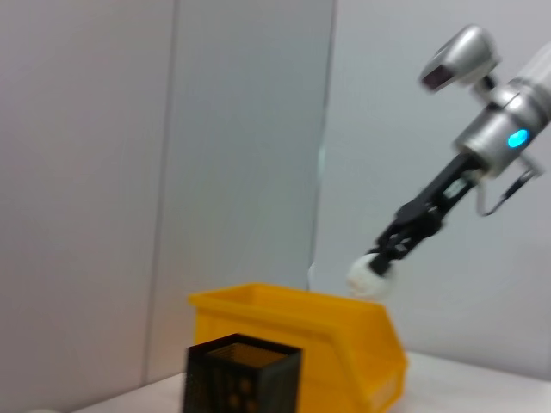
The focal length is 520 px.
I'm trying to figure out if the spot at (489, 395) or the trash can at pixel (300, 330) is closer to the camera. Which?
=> the trash can at pixel (300, 330)
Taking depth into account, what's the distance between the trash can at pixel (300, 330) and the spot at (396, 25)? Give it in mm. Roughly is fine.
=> 642 millimetres
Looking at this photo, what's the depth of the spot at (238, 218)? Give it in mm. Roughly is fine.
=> 780 millimetres
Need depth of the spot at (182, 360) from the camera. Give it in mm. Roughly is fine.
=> 698 millimetres
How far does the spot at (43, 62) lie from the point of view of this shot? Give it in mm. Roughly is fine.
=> 496 millimetres
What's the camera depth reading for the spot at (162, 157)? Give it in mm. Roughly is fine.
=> 636 millimetres
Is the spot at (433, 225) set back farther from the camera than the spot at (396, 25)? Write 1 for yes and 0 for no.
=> 0
